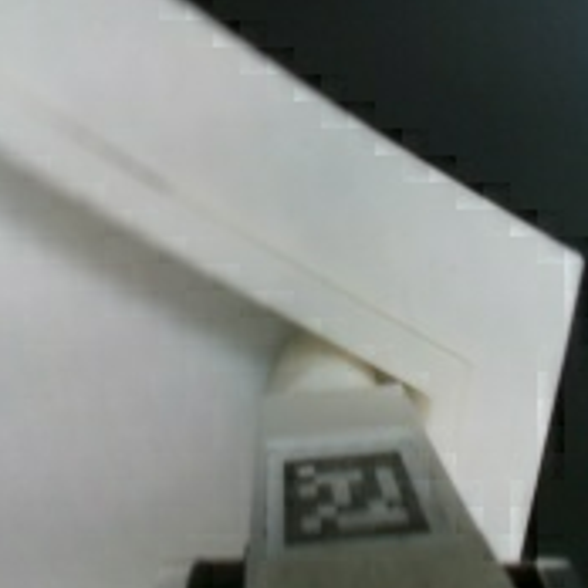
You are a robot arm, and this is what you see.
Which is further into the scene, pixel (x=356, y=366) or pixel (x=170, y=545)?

pixel (x=170, y=545)

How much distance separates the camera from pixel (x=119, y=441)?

5.7 inches

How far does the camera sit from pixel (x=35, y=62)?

4.4 inches

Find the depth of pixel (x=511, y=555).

4.7 inches

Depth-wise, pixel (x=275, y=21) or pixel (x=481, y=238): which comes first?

pixel (x=481, y=238)

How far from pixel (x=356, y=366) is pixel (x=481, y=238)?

1.2 inches

